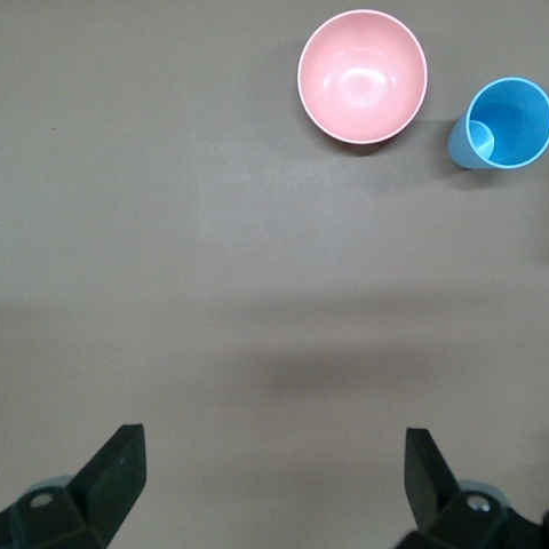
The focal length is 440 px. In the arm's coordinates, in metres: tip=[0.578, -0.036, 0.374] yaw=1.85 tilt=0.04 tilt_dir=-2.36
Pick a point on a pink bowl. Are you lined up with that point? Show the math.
Pink bowl: pixel (363, 69)
Where the gripper would land: (303, 301)
Error right in the image ≈ 0.070 m
Error up in the image ≈ 0.265 m
Image right, in the arm's axes = (cos(yaw), sin(yaw)) = (cos(1.85), sin(1.85)) = (-0.276, 0.961)
Image up, in the arm's axes = (-sin(yaw), cos(yaw)) = (-0.961, -0.276)
Move = error right * image right + error up * image up = 0.070 * (-0.276, 0.961) + 0.265 * (-0.961, -0.276) = (-0.274, -0.006) m
Target = tip + move = (0.578, -0.036) + (-0.274, -0.006) = (0.304, -0.042) m
Distance to move = sqrt((-0.274)^2 + (-0.006)^2) = 0.274 m
Lined up (within 0.02 m)? 0.274 >= 0.02, so no
